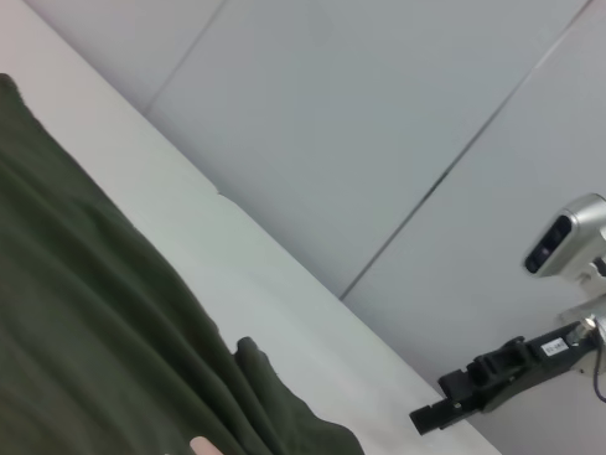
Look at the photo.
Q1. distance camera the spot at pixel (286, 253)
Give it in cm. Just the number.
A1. 92.4

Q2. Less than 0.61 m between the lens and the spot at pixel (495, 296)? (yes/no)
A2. No

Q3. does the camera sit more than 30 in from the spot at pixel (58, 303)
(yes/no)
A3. No

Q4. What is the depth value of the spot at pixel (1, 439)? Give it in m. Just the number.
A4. 0.321

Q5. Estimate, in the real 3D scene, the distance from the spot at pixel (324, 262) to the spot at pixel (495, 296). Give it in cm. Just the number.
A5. 20.8

